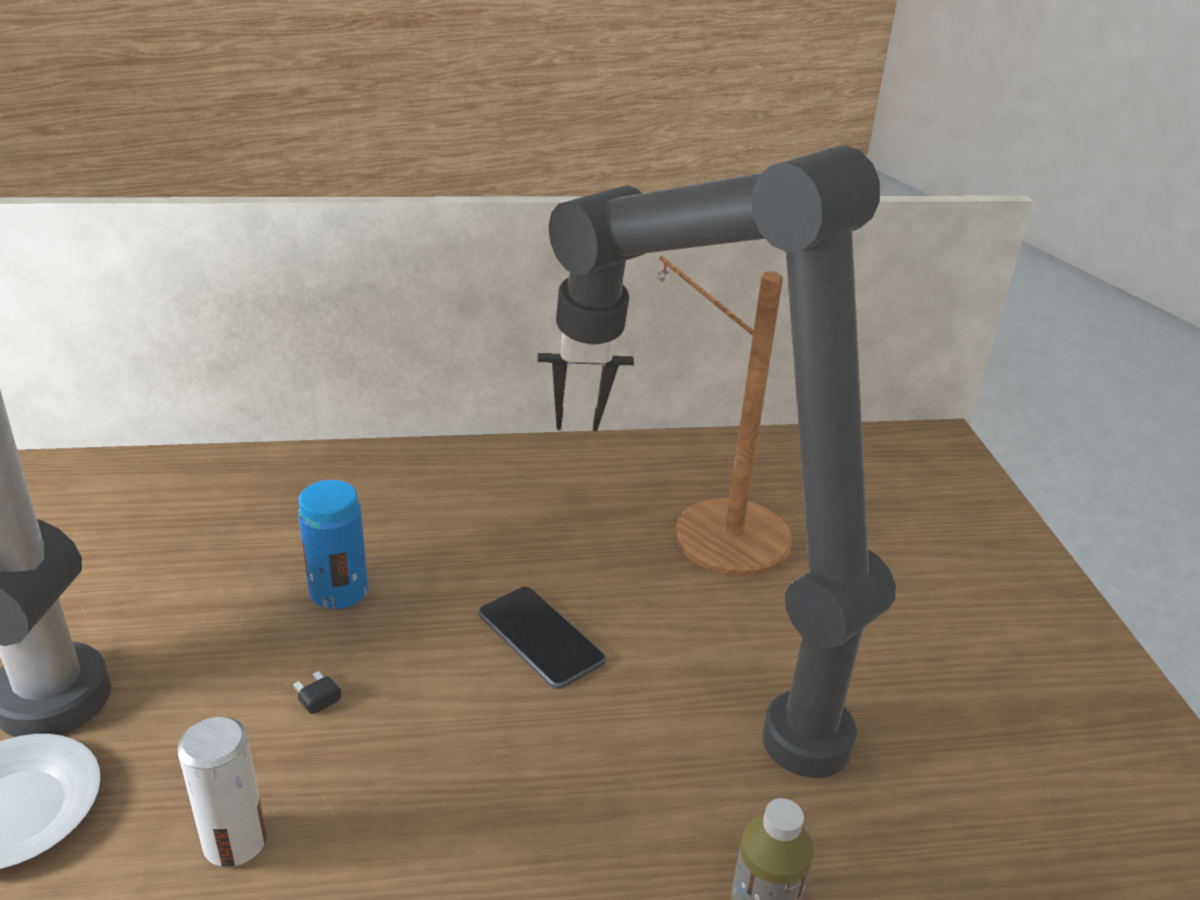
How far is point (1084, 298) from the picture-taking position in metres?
3.85

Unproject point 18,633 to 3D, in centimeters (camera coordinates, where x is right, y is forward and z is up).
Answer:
(-51.1, 93.6, -16.1)

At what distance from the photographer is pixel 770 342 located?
1153 mm

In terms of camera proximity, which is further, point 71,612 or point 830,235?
point 71,612

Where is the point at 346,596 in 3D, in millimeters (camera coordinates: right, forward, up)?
(-277, 1165, -160)

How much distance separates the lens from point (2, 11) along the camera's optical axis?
3115 millimetres

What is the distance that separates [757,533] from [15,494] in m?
0.80

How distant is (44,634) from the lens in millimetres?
975

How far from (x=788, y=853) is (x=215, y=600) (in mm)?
687

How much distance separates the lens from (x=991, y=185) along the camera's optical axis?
4368 mm

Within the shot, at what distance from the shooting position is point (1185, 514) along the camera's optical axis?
276.2 cm

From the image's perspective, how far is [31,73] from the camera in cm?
322.9

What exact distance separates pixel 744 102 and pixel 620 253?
3.83 metres

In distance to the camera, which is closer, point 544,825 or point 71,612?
point 544,825

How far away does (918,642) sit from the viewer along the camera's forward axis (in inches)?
46.45

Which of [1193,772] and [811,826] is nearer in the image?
[811,826]

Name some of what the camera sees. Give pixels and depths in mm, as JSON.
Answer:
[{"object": "bottle", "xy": [774, 855], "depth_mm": 833}, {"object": "phone", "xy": [542, 637], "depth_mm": 1146}]

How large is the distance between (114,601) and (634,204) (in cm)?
72.6
